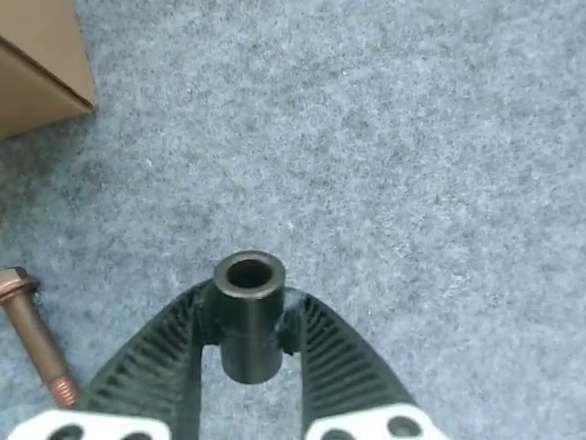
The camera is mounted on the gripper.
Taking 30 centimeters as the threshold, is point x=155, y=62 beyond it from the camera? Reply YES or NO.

NO.

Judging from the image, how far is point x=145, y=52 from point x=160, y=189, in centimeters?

6.0

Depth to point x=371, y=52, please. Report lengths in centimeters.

17.1

